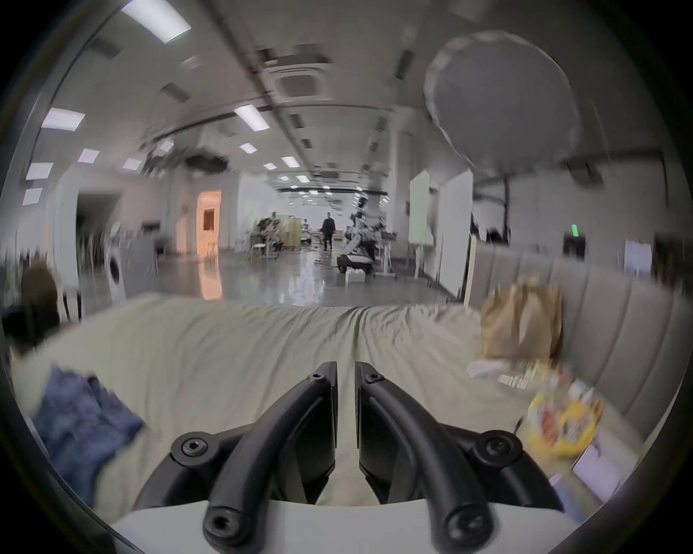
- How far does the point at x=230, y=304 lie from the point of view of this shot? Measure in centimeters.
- It's 89.8 centimeters away.
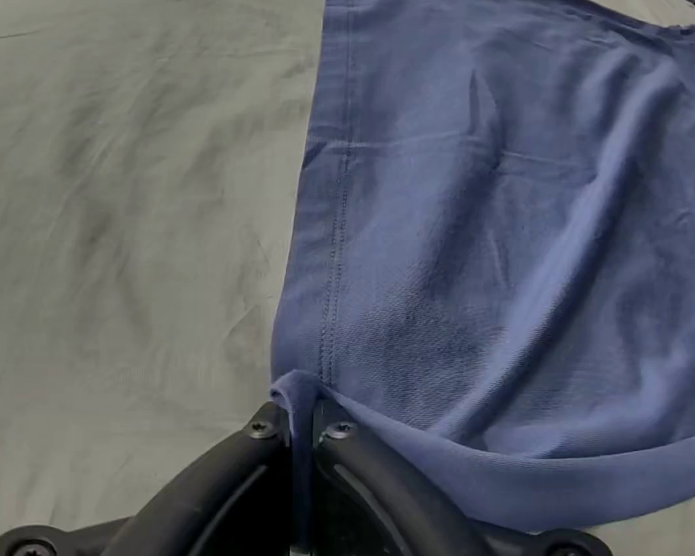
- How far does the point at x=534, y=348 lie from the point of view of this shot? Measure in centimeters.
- It's 13.7 centimeters away.
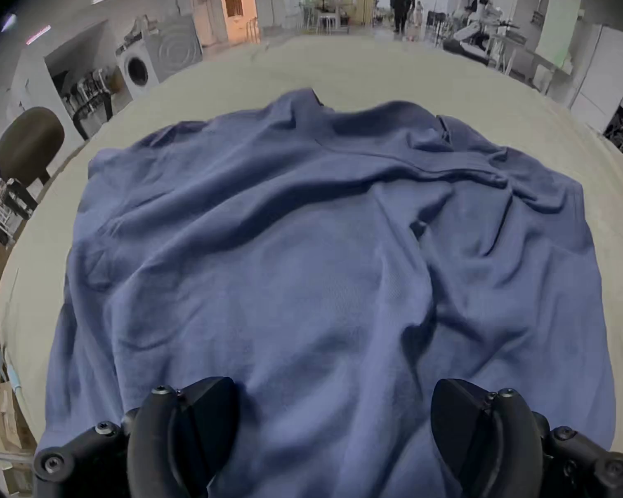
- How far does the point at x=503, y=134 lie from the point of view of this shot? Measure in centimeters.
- It's 18.7 centimeters away.
